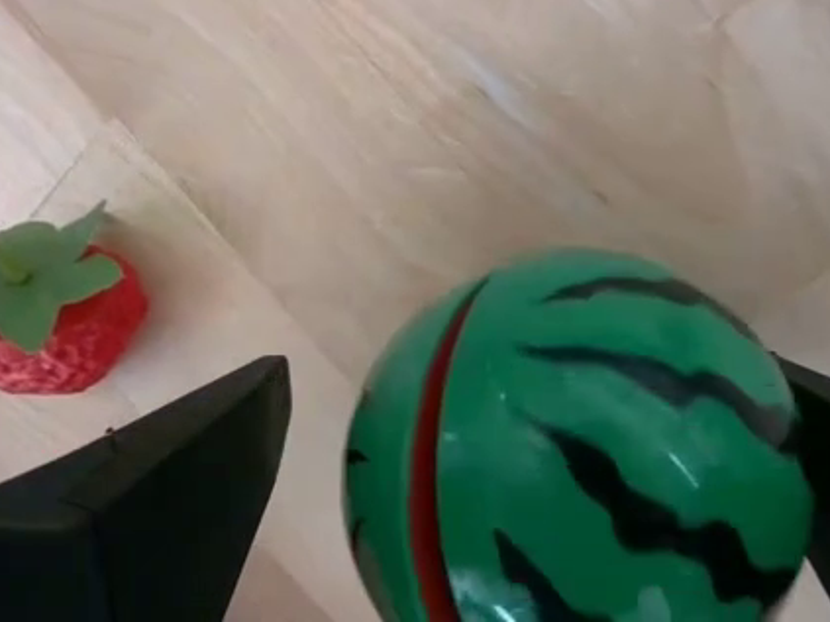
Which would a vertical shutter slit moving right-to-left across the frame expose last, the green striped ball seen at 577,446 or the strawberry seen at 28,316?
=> The strawberry
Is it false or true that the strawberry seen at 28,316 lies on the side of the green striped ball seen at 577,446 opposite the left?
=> False
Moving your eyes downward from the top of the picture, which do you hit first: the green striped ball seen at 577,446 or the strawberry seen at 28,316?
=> The strawberry
